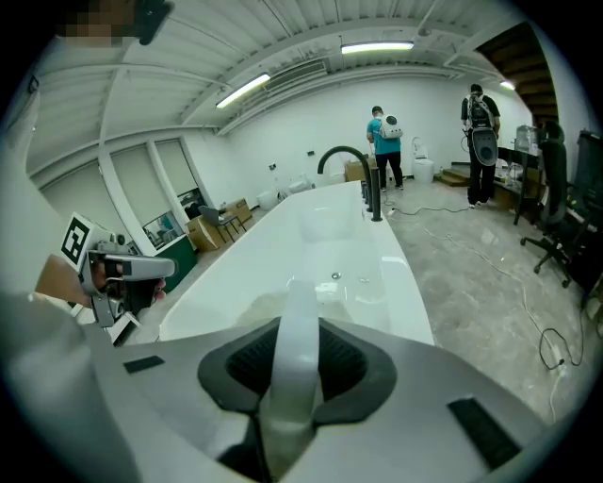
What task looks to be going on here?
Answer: Possibly cleaning or wiping a bathtub
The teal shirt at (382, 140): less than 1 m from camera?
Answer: no
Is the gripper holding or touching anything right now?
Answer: It seems to be holding a smooth, whitish, elongated object between its dark fingers.
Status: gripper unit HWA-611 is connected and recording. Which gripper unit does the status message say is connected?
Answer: The connected gripper unit is HWA-611.
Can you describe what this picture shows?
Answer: A fisheye view from a gripper shows a white bathtub with a black faucet in a bright room, with two people wearing backpack-like devices standing in the background and another handheld device at the left.
